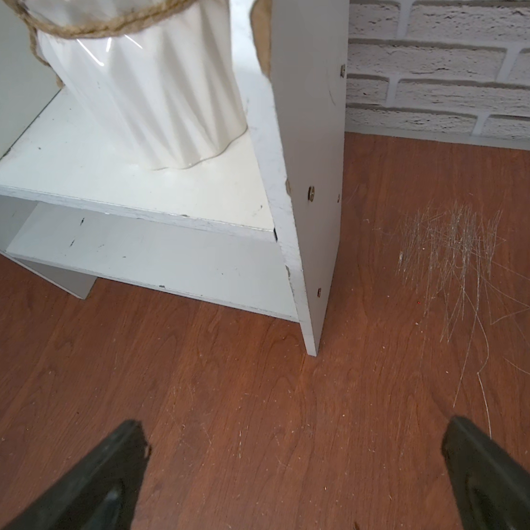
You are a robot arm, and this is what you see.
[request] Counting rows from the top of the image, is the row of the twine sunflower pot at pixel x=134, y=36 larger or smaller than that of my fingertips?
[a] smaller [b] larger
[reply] [a] smaller
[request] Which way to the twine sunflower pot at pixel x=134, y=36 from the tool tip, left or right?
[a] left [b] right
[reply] [a] left
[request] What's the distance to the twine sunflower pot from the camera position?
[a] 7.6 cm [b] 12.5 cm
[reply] [b] 12.5 cm
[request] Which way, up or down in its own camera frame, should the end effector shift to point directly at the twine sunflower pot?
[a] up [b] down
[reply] [a] up
